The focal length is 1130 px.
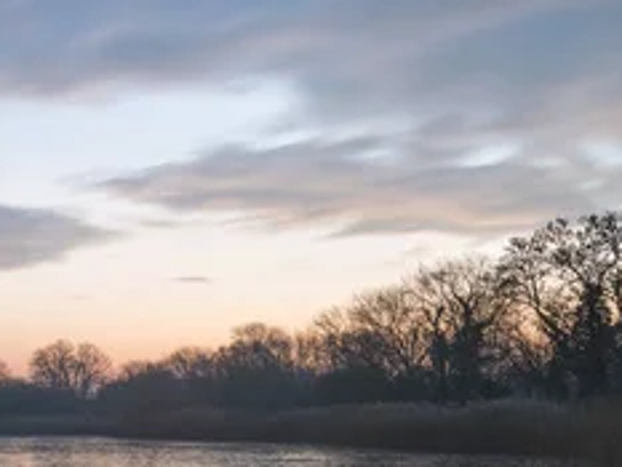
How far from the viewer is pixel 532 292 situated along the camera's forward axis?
49.8m

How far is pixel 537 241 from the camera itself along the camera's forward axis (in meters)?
49.4

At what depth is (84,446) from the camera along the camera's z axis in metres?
48.9

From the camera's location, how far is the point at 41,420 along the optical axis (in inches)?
2923

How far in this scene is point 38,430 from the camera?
69.3m

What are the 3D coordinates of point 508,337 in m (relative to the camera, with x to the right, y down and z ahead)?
(9.54, 5.18, 56.73)

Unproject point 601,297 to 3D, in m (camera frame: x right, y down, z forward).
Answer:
(11.47, 2.66, 46.97)

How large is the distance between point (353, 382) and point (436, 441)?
26332 millimetres

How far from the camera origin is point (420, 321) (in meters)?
64.1

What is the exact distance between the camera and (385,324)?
220 feet

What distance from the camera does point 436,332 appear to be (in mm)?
60108

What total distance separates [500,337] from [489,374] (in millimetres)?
2078

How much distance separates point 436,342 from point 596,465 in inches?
2057

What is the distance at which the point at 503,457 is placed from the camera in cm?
3252

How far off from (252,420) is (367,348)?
17742 millimetres

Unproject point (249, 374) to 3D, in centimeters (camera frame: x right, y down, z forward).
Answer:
(-425, 984, 7810)
